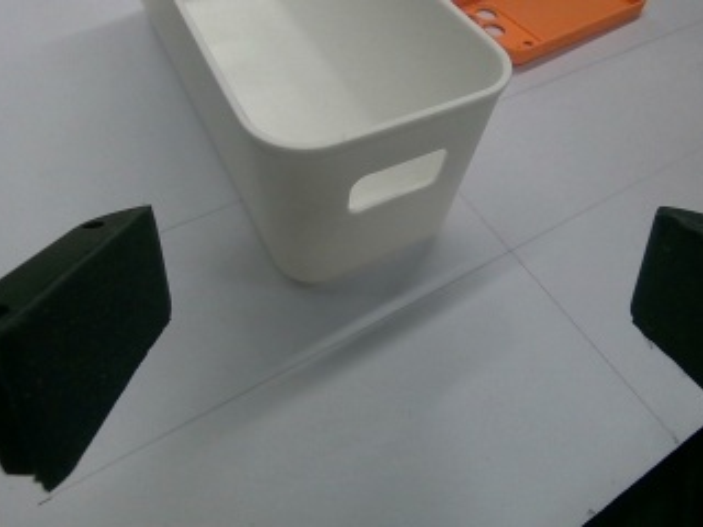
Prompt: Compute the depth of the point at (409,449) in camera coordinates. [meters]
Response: About 0.184m

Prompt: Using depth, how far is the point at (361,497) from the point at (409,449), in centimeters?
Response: About 2.5cm

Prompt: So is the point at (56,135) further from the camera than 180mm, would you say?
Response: Yes

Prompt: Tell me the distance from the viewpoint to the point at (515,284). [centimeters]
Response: About 22.6cm

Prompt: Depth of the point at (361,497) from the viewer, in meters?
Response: About 0.174m

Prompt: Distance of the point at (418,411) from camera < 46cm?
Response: Yes

